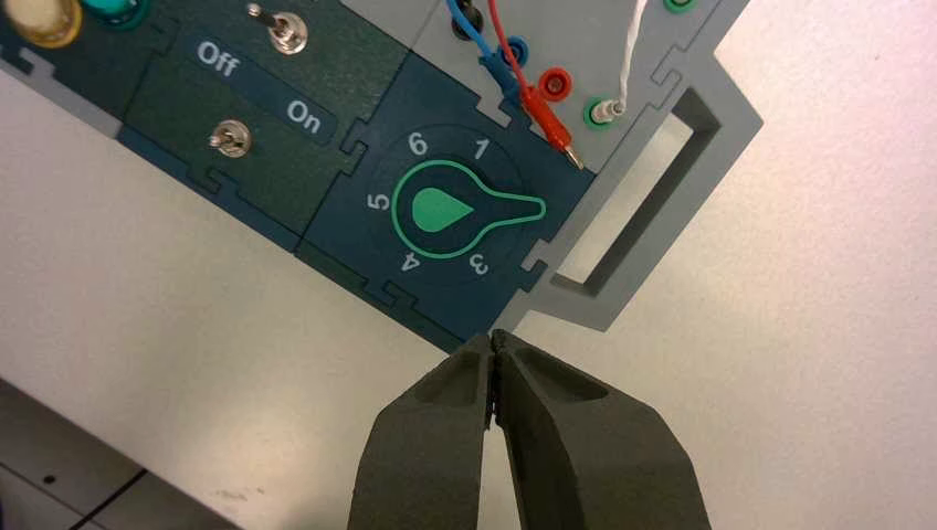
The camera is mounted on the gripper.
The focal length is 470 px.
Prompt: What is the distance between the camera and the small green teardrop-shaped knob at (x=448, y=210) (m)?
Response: About 0.196 m.

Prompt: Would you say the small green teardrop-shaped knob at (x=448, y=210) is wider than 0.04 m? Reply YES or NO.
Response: NO.

